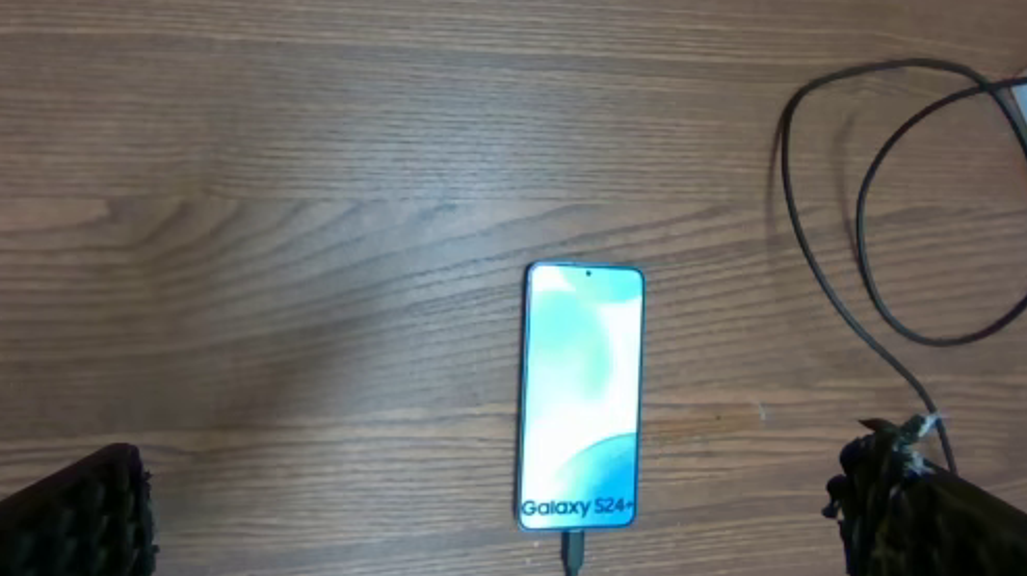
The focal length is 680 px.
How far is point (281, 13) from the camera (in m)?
0.380
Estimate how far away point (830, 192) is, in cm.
46.2
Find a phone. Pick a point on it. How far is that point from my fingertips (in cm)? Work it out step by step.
Where the fingertips would meet: pixel (471, 481), depth ~ 9.5 cm
Phone: pixel (585, 296), depth ~ 40.7 cm
Ahead = object depth - fingertip depth = 40.7 - 9.5 = 31.2 cm
Right of the fingertips ~ 6.5 cm
Down from the fingertips ~ -0.1 cm
Total distance = sqrt(ahead**2 + right**2 + down**2) = sqrt(31.2**2 + 6.5**2 + (-0.1)**2) = 31.9 cm
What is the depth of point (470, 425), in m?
0.396
